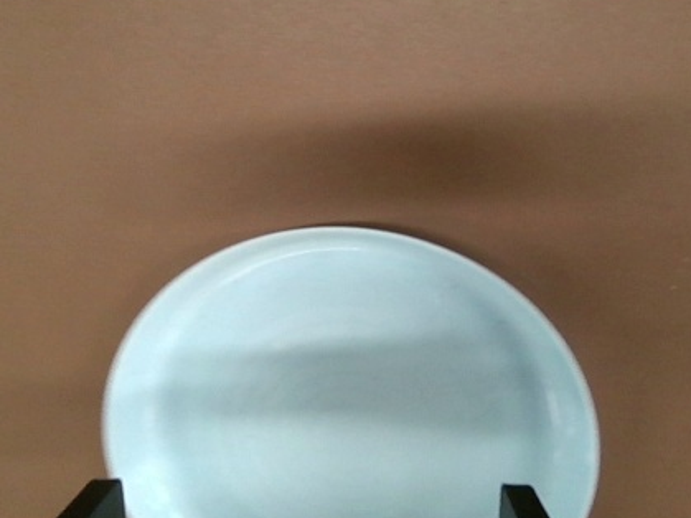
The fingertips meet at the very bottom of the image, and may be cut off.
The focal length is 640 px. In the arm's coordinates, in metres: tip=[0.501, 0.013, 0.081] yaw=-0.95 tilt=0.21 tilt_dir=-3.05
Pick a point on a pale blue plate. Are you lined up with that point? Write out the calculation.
Pale blue plate: pixel (329, 396)
Going straight down, the gripper lands at: (352, 361)
Gap right in the picture ≈ -0.010 m
Gap up in the picture ≈ -0.015 m
Picture right, in the arm's axes = (cos(yaw), sin(yaw)) = (cos(-0.95), sin(-0.95)) = (0.582, -0.813)
Picture up, in the arm's axes = (-sin(yaw), cos(yaw)) = (0.813, 0.582)
Move = gap right × picture right + gap up × picture up = -0.010 × (0.582, -0.813) + (-0.015) × (0.813, 0.582) = (-0.018, -0.001) m
New position = tip + move = (0.501, 0.013) + (-0.018, -0.001) = (0.483, 0.012) m
Length of the move = √((-0.018)² + (-0.001)²) = 0.018 m
Lined up (within 0.02 m)? 0.018 < 0.02, so yes
